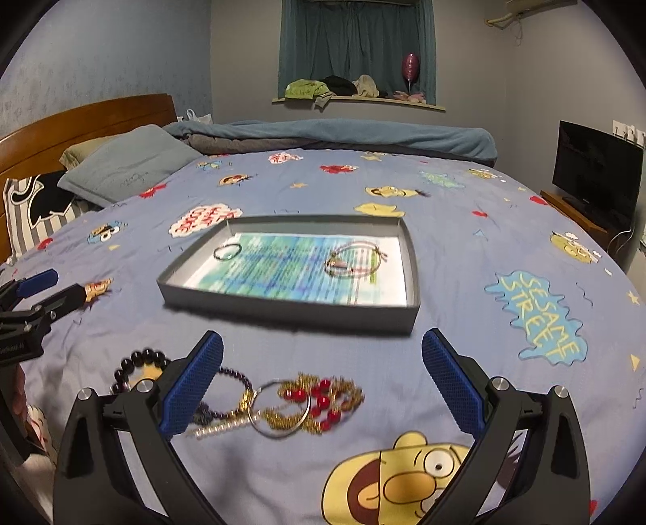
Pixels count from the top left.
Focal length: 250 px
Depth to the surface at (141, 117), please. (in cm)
It's about 109.1 cm away.
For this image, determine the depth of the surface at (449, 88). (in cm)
About 162.7 cm from the camera.
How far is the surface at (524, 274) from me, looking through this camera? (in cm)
27.0 cm from the camera.
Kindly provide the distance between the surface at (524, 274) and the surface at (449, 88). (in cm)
They're about 231.0 cm apart.
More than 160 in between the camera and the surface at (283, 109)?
No.
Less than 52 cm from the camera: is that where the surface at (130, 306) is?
Yes.
